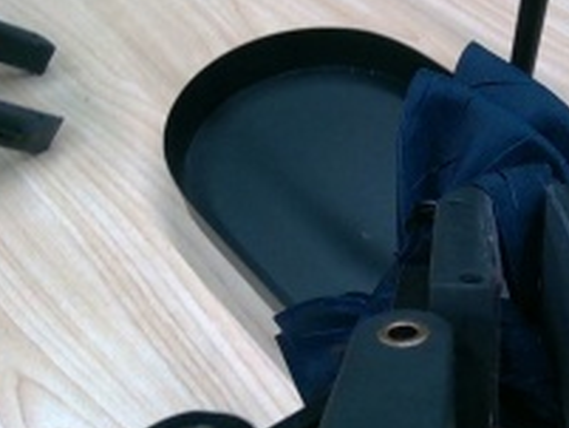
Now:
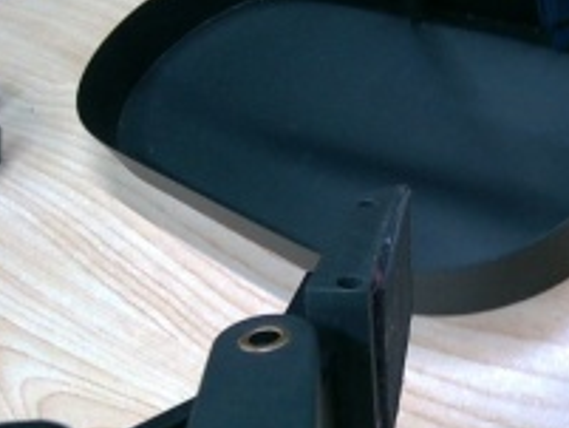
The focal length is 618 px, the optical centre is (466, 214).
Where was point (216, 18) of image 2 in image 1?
[301, 74]
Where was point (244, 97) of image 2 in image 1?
[321, 184]
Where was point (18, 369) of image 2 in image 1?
[50, 414]
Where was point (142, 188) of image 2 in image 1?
[203, 246]
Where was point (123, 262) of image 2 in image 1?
[175, 327]
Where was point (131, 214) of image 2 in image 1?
[188, 273]
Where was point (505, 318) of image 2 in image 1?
out of view
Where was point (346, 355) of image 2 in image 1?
on the gripper
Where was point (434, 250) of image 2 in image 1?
out of view
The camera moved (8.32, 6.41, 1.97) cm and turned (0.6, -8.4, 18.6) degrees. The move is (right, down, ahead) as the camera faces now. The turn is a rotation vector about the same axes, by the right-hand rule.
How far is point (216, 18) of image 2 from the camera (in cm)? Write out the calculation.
In image 1: (301, 74)
Lens distortion: small
Corrected for the turn = (301, 74) rotated by (-0.6, 8.4, -18.6) degrees = (360, 129)
Shift in x = 360 - 216 = 144 px
Pixels from centre = 360 - 466 = -106 px
Depth = (focal length * move right - pixels from centre * move ahead) / shift = (618 * 8.32 - (-106) * 1.97) / 144 = (5141.76 - (-208.82)) / 144 = 5350.58 / 144 = 37.2 cm
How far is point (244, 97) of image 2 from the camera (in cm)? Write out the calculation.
In image 1: (321, 184)
Lens distortion: small
Corrected for the turn = (321, 184) rotated by (-0.6, 8.4, -18.6) degrees = (412, 223)
Shift in x = 412 - 244 = 168 px
Pixels from centre = 412 - 466 = -54 px
Depth = (focal length * move right - pixels from centre * move ahead) / shift = (618 * 8.32 - (-54) * 1.97) / 168 = (5141.76 - (-106.38)) / 168 = 5248.14 / 168 = 31.2 cm
